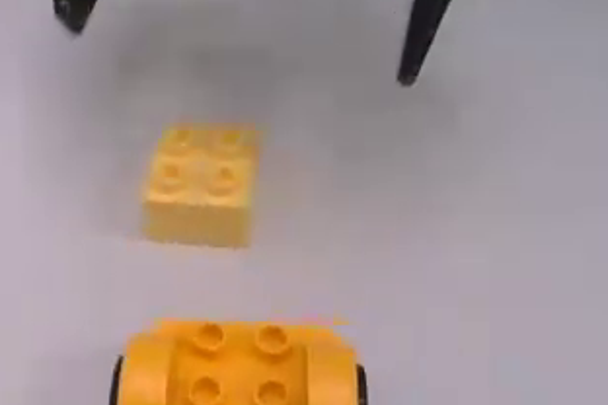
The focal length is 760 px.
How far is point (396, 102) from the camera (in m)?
0.283
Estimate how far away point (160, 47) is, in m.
0.312
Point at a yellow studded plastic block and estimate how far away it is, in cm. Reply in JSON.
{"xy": [201, 178], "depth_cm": 24.0}
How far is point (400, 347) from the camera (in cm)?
21.9
